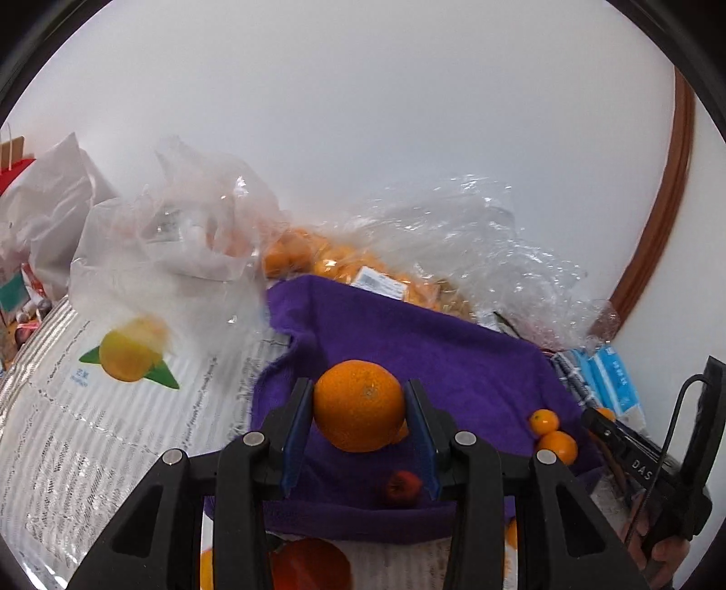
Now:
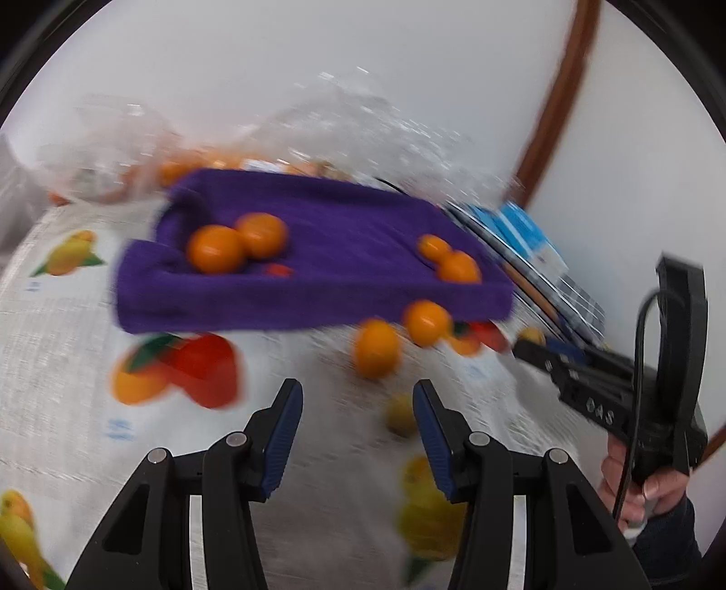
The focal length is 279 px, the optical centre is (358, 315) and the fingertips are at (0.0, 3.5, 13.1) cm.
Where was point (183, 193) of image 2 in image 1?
[293, 346]
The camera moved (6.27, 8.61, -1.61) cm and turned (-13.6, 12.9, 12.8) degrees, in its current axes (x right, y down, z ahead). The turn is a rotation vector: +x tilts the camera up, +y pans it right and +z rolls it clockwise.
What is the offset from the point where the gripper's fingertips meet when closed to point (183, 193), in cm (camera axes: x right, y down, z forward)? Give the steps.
Match in image 1: (293, 346)
Lens distortion: too large to triangulate
Estimated depth: about 17.2 cm
Right of the camera: about -13.7 cm
Down from the camera: about -9.6 cm
From the fingertips = (right, down, depth) - fingertips = (-13.7, -9.6, 17.2) - (0.0, 3.5, 13.1) = (-13.7, -13.1, 4.1) cm
If I closed now, would that point be between the fingertips? no
